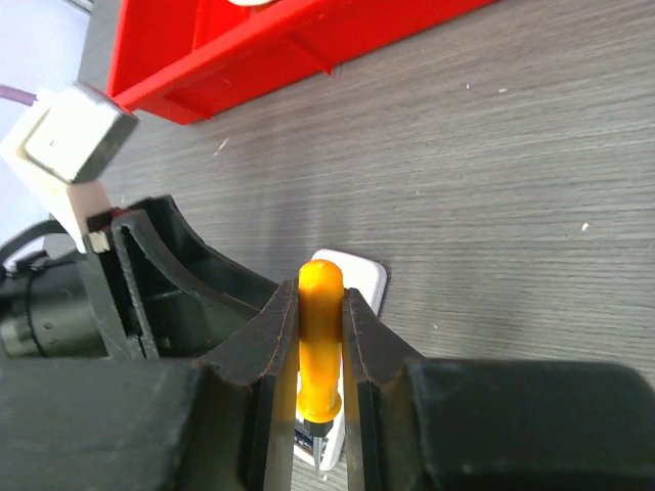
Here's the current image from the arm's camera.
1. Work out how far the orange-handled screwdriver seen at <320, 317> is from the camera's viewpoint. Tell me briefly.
Close to 13.2 cm.
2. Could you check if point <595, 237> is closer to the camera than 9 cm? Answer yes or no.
no
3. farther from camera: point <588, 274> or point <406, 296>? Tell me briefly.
The farther one is point <406, 296>.
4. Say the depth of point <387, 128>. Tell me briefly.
It's roughly 27.0 cm from the lens.
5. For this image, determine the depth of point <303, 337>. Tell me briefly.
Approximately 13.7 cm.
